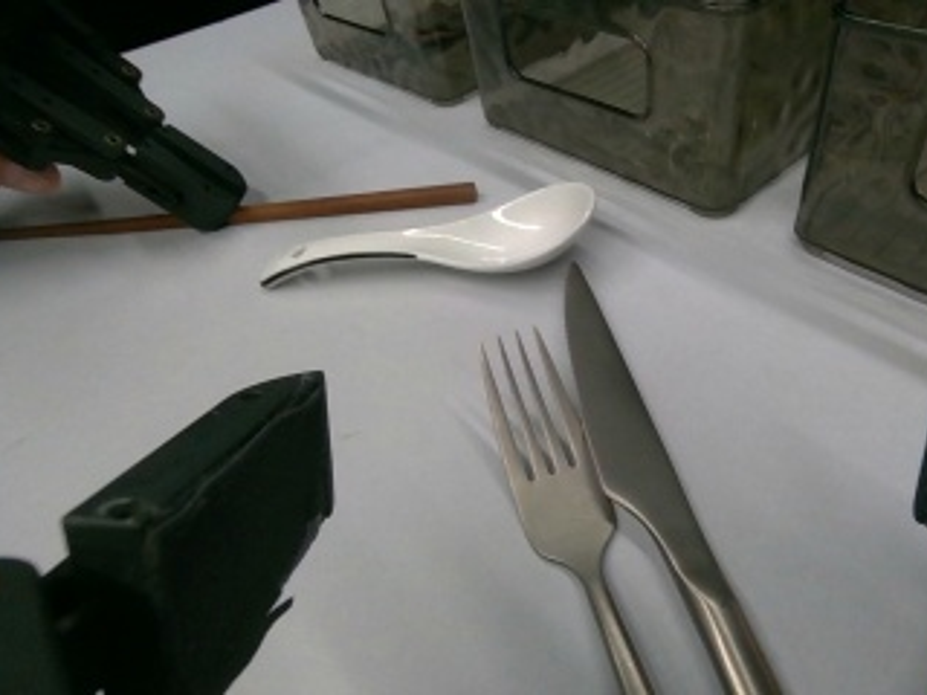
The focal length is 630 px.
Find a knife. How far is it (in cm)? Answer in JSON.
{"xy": [641, 485], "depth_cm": 16.1}
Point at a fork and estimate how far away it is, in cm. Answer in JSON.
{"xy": [566, 511], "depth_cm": 16.0}
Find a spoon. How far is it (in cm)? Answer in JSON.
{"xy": [505, 238], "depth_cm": 22.8}
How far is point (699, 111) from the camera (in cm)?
21.6
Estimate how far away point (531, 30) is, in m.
0.26
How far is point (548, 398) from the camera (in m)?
0.19
